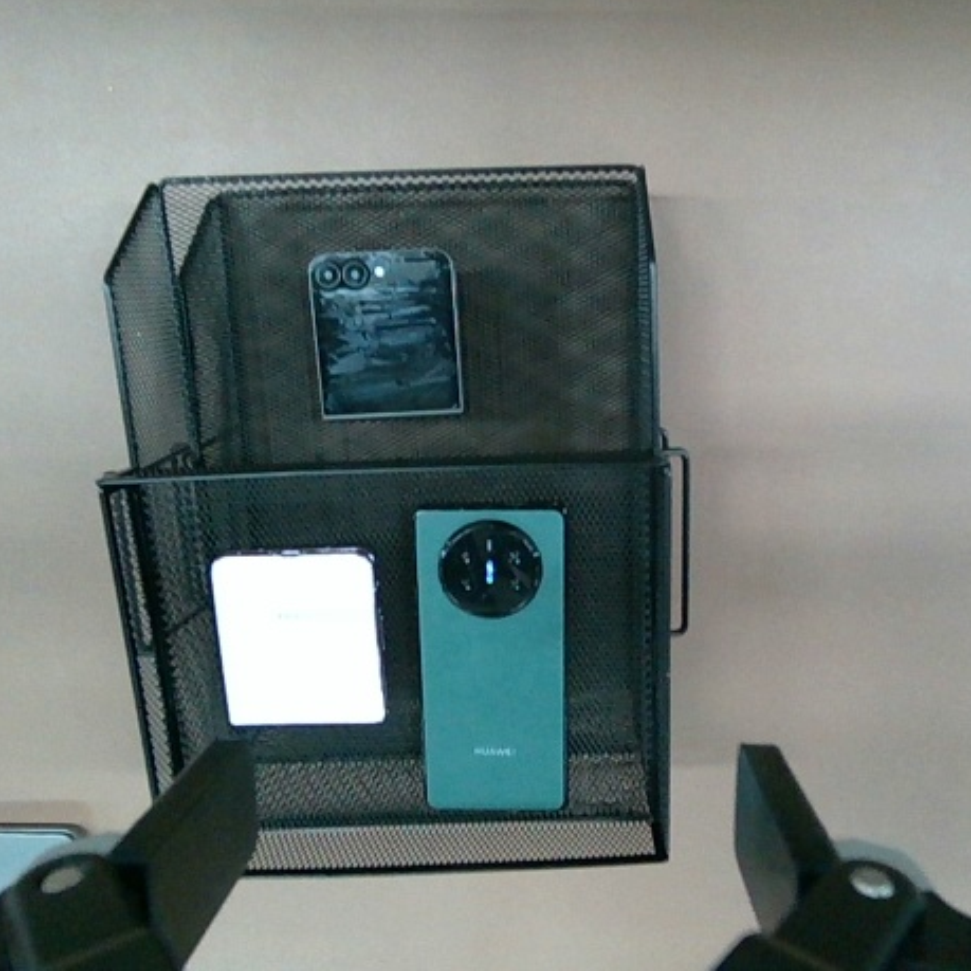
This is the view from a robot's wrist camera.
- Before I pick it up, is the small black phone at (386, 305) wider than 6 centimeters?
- yes
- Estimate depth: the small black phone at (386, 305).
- ~45.8 centimeters
